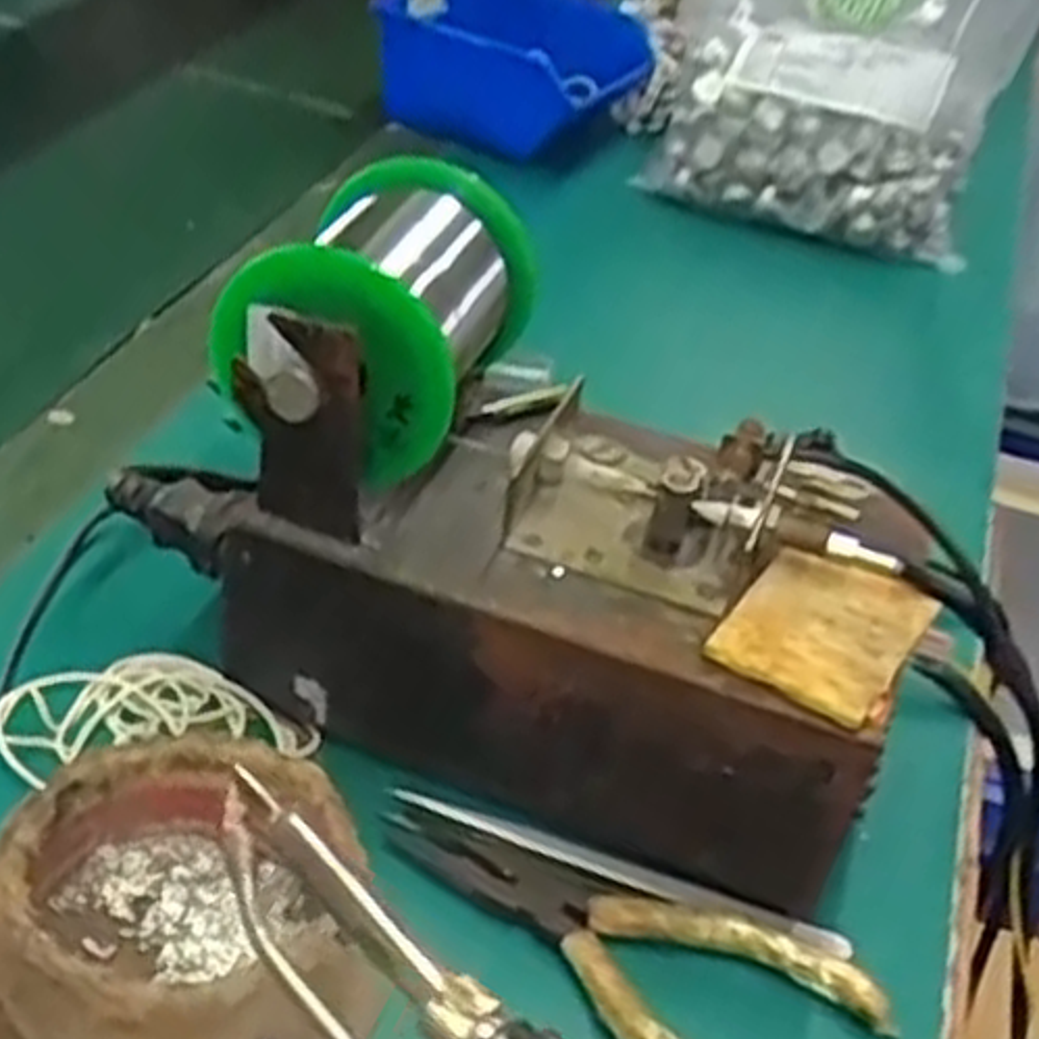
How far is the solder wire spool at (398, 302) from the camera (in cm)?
40.4
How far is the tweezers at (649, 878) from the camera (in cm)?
38.4
